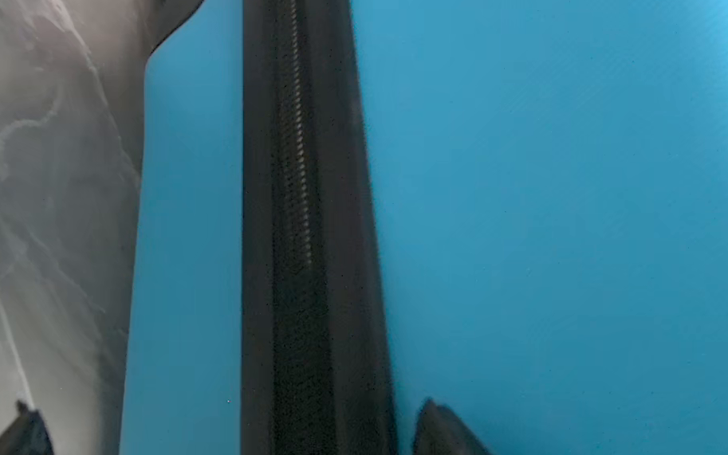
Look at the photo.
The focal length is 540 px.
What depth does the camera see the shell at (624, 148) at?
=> 100 millimetres.
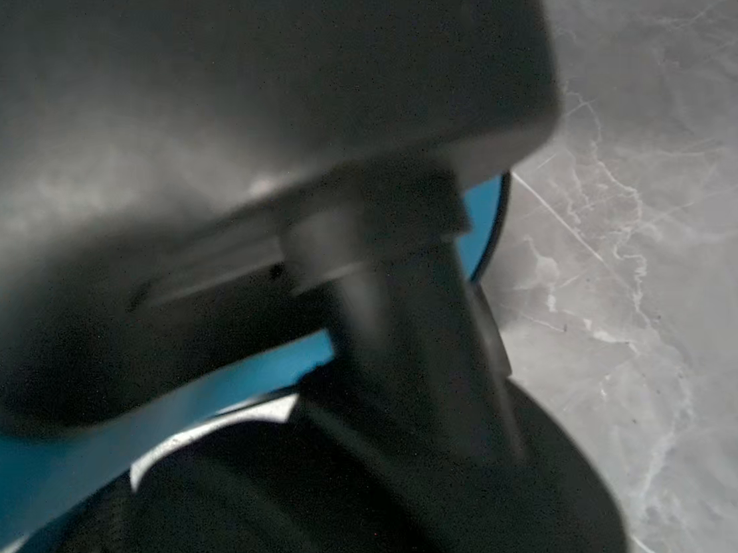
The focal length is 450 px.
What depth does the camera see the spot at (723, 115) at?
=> 231 millimetres.
